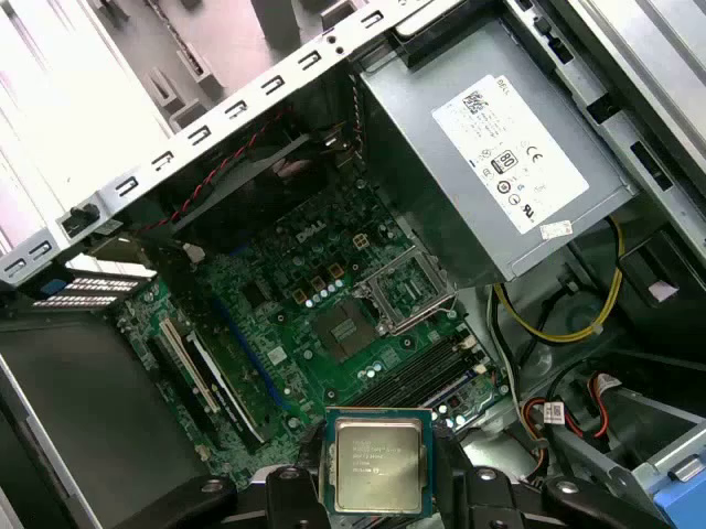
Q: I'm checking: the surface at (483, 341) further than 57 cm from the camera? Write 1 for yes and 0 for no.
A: 0
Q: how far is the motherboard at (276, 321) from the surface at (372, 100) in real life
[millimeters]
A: 199 mm.
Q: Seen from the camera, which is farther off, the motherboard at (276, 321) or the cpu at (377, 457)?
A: The motherboard.
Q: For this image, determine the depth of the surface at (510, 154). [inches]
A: 8.7 in.
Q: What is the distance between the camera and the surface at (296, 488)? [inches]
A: 4.0 in.
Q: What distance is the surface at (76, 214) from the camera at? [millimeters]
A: 219 mm.
